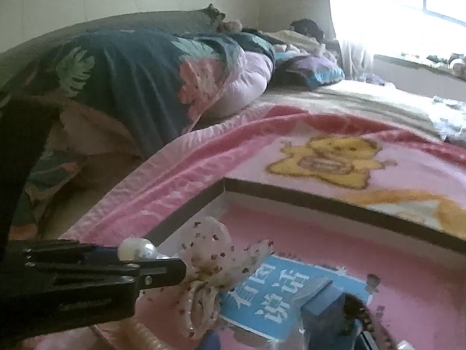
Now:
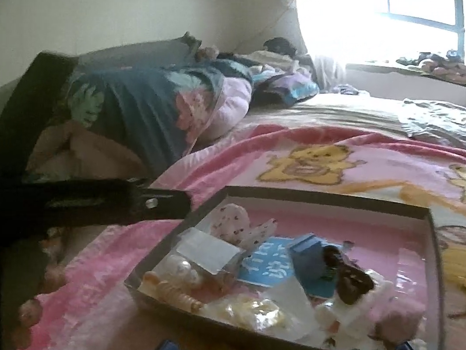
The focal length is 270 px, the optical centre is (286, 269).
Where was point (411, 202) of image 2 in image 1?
[451, 228]
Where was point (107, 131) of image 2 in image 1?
[95, 101]
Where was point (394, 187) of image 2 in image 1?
[430, 201]
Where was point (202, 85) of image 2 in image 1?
[214, 54]
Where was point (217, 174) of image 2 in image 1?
[218, 159]
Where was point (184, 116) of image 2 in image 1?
[188, 88]
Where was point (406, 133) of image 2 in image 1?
[439, 136]
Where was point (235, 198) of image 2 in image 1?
[233, 196]
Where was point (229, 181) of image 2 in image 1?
[232, 169]
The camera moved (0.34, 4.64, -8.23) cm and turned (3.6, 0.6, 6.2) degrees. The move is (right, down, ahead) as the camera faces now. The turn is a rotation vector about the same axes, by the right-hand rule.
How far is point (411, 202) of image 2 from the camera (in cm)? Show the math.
In image 1: (451, 228)
Lens distortion: too large to triangulate
Depth by eye ≈ 39.0 cm
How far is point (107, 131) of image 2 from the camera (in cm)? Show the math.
In image 1: (95, 101)
Lens distortion: too large to triangulate
Depth by eye ≈ 38.9 cm
